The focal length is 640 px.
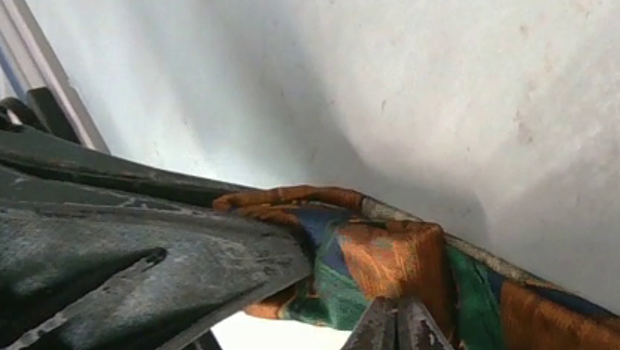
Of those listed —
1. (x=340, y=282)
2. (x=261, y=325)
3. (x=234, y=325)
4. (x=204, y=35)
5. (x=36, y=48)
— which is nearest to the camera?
(x=340, y=282)

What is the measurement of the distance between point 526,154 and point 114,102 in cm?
21.8

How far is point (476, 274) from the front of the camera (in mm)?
135

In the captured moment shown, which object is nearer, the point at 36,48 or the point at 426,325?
the point at 426,325

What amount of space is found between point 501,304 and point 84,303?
98 millimetres

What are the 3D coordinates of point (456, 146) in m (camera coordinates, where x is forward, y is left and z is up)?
(0.134, -0.031, 0.006)

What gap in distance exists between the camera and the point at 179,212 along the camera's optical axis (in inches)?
6.26

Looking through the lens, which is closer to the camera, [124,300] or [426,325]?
[426,325]

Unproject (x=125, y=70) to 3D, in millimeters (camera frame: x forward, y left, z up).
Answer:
(274, 72, 41)

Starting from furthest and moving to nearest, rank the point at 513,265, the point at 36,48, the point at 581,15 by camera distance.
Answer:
1. the point at 36,48
2. the point at 513,265
3. the point at 581,15

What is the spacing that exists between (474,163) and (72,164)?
0.100m

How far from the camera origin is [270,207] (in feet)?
0.550

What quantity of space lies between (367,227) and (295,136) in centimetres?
4.4

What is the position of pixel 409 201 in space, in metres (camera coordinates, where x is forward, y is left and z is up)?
(0.153, -0.024, -0.007)

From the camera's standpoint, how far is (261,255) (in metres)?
0.162

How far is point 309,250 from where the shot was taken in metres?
0.163

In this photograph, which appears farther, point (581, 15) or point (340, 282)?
point (340, 282)

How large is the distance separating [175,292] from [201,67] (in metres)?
0.084

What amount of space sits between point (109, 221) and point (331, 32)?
0.069m

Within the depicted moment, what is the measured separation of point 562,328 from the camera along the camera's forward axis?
11.5 cm

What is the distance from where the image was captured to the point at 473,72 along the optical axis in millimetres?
125

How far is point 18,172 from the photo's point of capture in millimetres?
165

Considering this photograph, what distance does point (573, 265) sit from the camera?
0.118 metres
